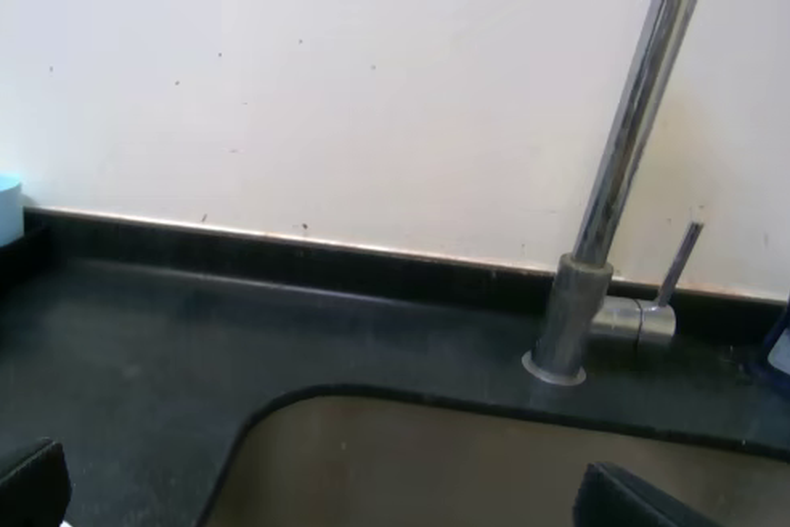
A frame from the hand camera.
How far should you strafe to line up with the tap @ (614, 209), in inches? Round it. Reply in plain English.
Centering the tool tip on the tap @ (614, 209) calls for a sideways translation of 7 in right.
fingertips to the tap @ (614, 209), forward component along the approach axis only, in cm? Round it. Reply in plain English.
The tap @ (614, 209) lies ahead of the gripper tips, along the gripper axis, by 27 cm.
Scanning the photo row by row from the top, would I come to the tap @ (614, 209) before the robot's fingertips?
Yes.
